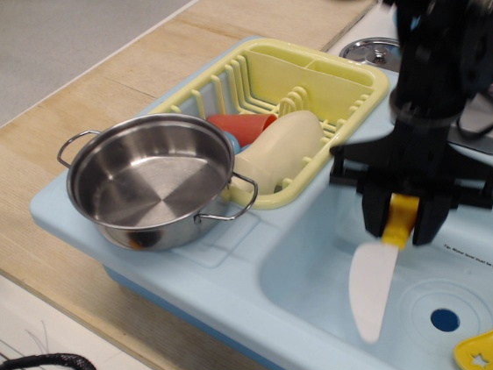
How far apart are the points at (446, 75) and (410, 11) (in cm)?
6.1
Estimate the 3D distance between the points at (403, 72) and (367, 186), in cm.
7.8
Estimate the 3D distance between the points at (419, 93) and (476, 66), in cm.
3.1
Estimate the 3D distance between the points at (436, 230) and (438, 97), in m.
0.10
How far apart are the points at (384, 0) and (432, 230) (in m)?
0.18
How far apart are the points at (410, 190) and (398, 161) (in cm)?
3.1
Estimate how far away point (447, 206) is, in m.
0.33
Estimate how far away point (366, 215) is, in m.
0.35
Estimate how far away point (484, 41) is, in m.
0.25
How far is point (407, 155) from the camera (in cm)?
30.9
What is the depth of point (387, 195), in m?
0.34
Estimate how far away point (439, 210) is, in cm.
32.9
